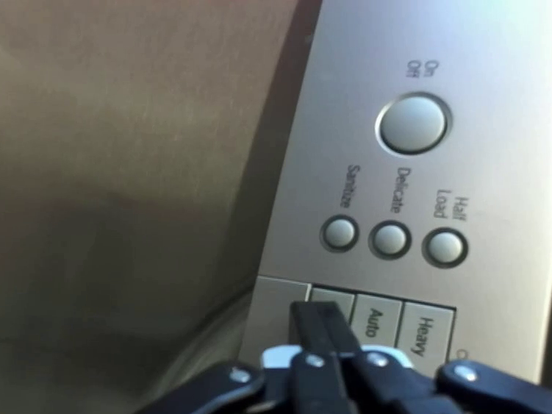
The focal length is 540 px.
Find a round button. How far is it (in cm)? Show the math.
Location: (447, 247)
Endpoints: (445, 229), (445, 267)
Size in the image = 267 - 229 = 38 px
Real size ≈ 1.2 cm
Distance from the camera = focal length · real size / size in the image = 540 · 1.2 / 38 = 17.1 cm
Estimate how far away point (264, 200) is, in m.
0.22
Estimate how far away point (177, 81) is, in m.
0.26
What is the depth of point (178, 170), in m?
0.25
